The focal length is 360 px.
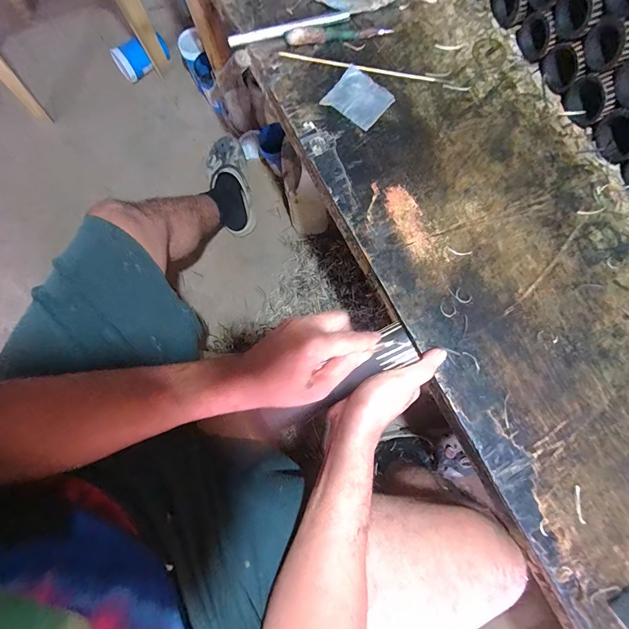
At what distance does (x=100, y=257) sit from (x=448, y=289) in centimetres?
46.1

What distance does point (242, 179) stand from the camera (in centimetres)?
95.4

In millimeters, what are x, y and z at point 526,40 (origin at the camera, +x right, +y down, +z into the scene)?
(272, -351, 467)

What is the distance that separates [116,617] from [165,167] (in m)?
1.15

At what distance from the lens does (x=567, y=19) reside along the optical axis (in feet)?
1.36

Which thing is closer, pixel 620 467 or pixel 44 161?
pixel 620 467

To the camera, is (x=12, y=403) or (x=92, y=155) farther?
(x=92, y=155)

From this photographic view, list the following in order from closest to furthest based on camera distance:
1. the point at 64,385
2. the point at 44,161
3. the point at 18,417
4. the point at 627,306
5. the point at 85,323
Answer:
the point at 18,417
the point at 64,385
the point at 627,306
the point at 85,323
the point at 44,161

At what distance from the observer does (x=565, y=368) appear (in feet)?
1.28

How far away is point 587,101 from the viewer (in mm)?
435

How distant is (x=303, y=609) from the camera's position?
0.31 m

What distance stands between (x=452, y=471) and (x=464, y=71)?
0.73 m

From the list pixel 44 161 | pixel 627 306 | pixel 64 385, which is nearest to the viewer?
pixel 64 385

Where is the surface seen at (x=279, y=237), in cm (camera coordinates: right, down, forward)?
(-9.5, -20.7, 98.7)

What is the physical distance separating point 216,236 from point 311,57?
58.0cm

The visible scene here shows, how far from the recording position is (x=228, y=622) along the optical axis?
13.58 inches

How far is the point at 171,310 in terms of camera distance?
1.667 feet

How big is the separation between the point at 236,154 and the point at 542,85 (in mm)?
724

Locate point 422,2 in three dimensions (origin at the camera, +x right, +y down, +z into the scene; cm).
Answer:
(14.5, -42.1, 49.2)

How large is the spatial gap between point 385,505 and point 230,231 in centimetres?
77.4

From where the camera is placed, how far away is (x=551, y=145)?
449 millimetres

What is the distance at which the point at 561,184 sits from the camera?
1.436ft
